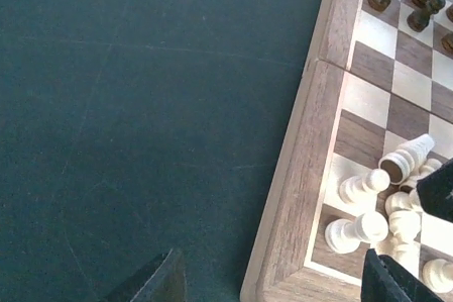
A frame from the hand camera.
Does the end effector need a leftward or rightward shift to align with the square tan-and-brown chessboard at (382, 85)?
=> right
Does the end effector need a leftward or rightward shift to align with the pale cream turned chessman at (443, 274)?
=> right
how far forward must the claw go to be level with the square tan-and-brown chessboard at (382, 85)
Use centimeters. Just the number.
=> 16.8
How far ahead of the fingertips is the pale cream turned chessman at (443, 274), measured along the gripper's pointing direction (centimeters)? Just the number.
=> 7.9
